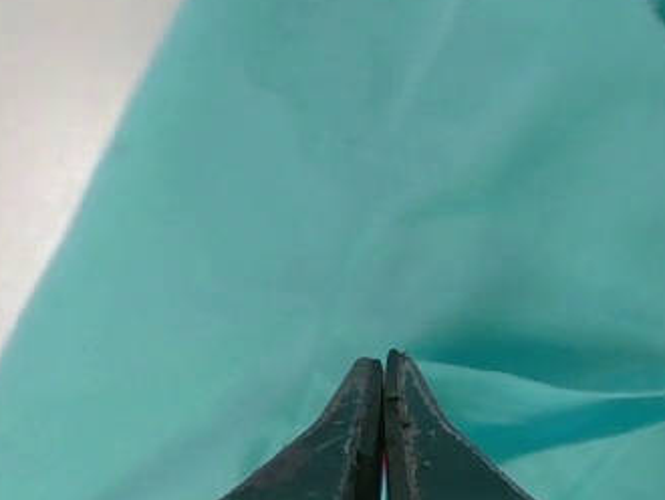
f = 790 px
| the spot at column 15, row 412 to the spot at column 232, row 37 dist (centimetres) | 14 |
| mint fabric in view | yes |
